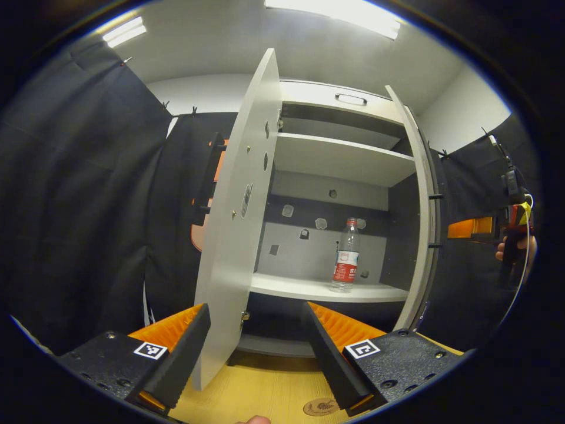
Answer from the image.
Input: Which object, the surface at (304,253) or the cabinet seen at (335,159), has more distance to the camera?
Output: surface at (304,253)
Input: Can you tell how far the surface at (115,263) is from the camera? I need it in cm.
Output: 58.0
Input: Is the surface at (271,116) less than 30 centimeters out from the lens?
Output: No
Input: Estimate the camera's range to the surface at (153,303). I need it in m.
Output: 0.809
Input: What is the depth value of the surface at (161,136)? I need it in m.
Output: 0.885
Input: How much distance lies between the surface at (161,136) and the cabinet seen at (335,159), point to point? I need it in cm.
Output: 100.2
